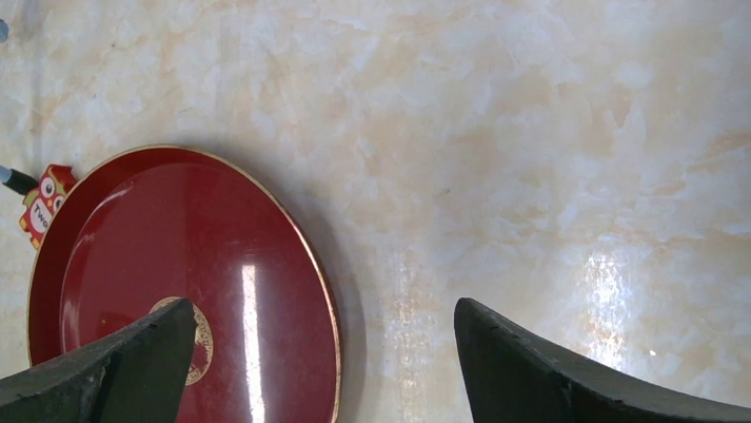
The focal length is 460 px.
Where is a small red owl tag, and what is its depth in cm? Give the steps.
Location: (42, 200)
Opposite edges: (26, 231), (64, 165)
Apparent size = √((64 − 26)² + (231 − 165)²) = 76 px
Real size ≈ 7.1 cm
Depth = focal length × real size / apparent size = 460 × 7.1 / 76 = 43.0 cm
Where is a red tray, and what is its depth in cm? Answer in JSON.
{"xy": [170, 229], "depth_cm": 36.2}
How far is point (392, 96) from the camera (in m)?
0.291
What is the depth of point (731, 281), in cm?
22.5
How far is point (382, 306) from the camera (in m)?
0.298
